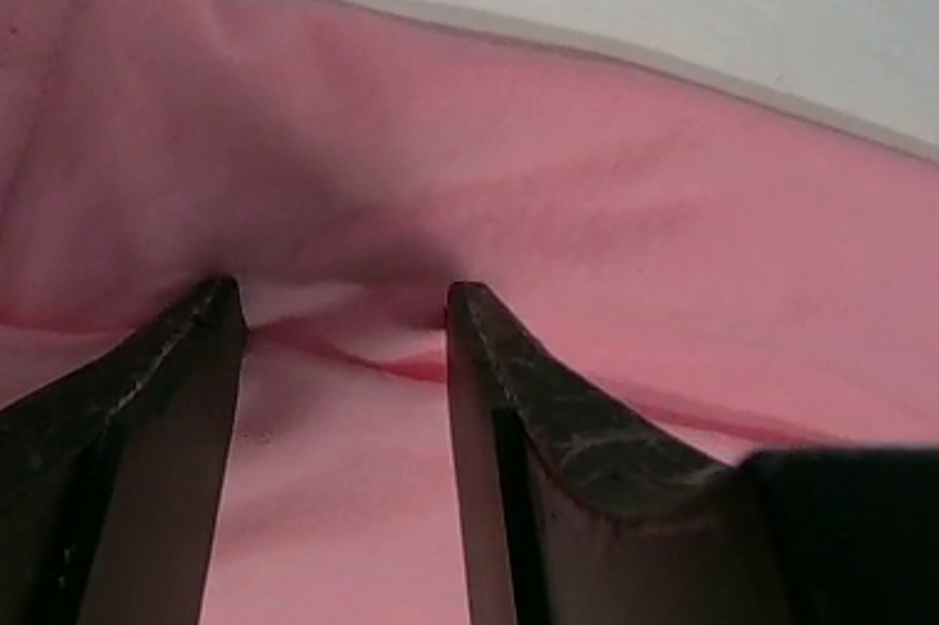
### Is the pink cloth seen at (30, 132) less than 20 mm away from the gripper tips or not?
No.

